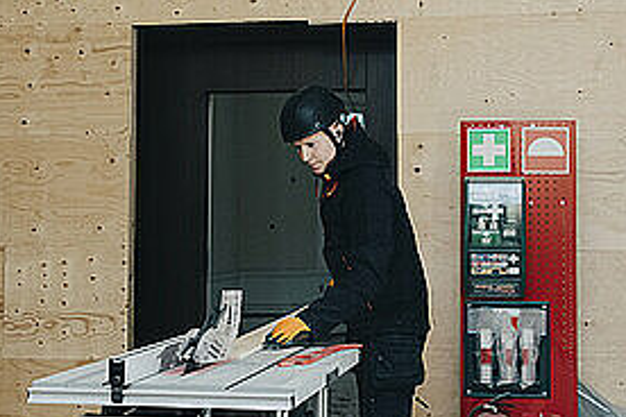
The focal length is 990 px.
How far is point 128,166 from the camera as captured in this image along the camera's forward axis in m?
4.55

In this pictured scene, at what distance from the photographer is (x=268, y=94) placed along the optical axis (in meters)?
4.65

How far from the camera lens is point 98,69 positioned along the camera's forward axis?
182 inches

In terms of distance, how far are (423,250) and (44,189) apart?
5.76ft

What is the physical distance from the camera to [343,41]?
4486mm

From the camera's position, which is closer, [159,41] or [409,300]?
[409,300]

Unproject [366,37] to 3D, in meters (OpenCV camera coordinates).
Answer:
(0.24, -0.78, 4.51)

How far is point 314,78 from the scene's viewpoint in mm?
4589

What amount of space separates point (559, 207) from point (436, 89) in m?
0.77

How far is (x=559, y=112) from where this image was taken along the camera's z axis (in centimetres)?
416

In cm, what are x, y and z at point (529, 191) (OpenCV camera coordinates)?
(87, -7, 395)

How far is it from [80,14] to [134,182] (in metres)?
0.81

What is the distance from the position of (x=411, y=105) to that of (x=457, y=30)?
0.38 m

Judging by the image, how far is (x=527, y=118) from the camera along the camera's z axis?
165 inches

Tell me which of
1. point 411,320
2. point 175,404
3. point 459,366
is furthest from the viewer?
point 459,366

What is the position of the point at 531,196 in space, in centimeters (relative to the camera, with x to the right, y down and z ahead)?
(88, -5, 395)

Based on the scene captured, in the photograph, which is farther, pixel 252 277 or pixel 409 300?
pixel 252 277

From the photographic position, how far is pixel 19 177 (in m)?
4.69

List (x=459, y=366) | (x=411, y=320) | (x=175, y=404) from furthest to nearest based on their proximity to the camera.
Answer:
(x=459, y=366) → (x=411, y=320) → (x=175, y=404)

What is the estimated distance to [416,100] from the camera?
14.1 feet

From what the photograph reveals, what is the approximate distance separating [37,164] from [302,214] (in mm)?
1230

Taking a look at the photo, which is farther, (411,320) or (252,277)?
(252,277)

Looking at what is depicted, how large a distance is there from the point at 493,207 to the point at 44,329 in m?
2.12
